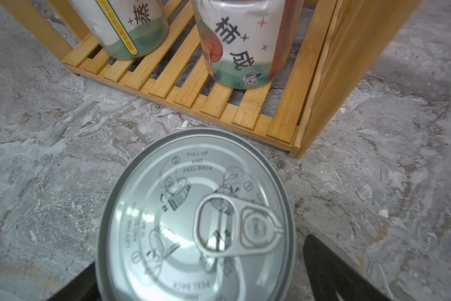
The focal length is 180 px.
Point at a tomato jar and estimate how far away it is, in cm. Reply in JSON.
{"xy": [246, 17], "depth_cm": 11.2}
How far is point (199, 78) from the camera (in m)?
0.182
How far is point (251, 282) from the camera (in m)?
0.062
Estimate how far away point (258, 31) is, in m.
0.120
